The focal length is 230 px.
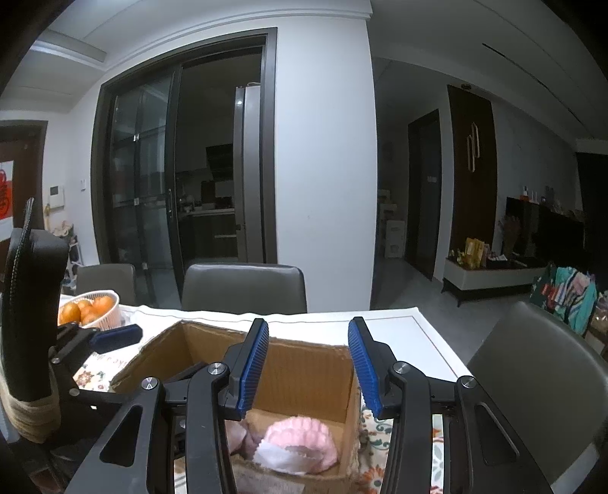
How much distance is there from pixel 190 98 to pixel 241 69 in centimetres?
105.4

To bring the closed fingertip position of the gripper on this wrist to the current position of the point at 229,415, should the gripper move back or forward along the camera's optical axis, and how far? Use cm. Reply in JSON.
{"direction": "back", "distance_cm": 6.5}

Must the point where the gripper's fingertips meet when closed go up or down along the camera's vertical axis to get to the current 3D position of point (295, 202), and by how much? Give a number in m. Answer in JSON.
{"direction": "up", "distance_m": 0.373}

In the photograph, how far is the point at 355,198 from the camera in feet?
4.269

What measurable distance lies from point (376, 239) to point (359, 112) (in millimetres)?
780

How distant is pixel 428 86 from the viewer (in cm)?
184.3

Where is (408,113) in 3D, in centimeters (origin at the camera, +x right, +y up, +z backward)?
(147.0, 215.9, -267.9)

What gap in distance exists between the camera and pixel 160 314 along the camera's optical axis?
0.560m

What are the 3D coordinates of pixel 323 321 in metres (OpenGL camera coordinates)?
(0.040, -0.145, -0.558)

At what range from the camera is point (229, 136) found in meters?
3.020

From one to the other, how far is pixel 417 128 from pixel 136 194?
3.354 m

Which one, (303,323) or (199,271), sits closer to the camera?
(303,323)

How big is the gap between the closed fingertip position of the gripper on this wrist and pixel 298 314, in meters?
0.470

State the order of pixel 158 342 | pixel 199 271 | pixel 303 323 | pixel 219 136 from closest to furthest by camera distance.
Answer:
pixel 158 342 → pixel 303 323 → pixel 199 271 → pixel 219 136

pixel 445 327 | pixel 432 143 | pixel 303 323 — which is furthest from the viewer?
pixel 432 143

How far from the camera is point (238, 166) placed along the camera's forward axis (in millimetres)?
1474

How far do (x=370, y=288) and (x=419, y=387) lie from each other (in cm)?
146.5

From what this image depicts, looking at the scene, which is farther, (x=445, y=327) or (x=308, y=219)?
(x=445, y=327)

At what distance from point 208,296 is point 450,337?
5.657ft

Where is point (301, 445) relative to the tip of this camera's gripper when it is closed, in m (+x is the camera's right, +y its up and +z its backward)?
(-0.007, -0.145, -0.050)

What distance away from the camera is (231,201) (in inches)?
136.62

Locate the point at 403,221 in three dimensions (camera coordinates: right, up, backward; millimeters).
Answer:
(1452, 606, -3302)

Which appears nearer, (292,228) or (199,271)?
(199,271)

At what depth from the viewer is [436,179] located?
235.5cm

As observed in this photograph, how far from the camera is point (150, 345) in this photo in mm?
216

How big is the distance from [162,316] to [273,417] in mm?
452

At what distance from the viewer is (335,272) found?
4.706ft
